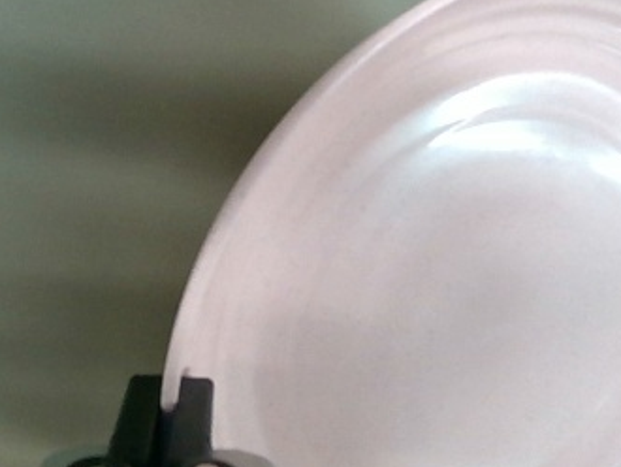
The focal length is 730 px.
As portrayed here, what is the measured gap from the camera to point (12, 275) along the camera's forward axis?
25.7 cm

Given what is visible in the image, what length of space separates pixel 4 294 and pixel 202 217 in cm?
7.8

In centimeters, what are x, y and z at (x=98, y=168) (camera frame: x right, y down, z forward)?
(-7.7, -2.3, 25.6)

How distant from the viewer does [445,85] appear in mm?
161

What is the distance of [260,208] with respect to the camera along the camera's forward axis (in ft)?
0.493

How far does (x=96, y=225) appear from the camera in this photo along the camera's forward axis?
26.2 centimetres

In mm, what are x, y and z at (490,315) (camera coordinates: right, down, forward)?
(45, 20, 194)

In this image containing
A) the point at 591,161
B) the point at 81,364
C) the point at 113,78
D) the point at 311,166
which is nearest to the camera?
the point at 311,166

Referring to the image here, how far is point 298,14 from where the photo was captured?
0.263 metres

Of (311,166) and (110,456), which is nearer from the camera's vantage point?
(110,456)

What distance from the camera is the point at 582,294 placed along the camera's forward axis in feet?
0.659

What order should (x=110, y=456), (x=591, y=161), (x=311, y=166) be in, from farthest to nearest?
(x=591, y=161) > (x=311, y=166) > (x=110, y=456)

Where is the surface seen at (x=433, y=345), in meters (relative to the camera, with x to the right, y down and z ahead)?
(0.030, 0.028, 0.193)

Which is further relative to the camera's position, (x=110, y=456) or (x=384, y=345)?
(x=384, y=345)

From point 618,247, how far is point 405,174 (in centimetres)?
6.5

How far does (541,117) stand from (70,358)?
19.1cm

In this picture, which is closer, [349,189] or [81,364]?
[349,189]

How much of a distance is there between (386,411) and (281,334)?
0.134 ft

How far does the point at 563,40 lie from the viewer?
16.1cm

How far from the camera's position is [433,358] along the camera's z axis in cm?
19.4

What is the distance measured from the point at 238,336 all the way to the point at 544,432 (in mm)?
99

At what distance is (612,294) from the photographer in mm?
204
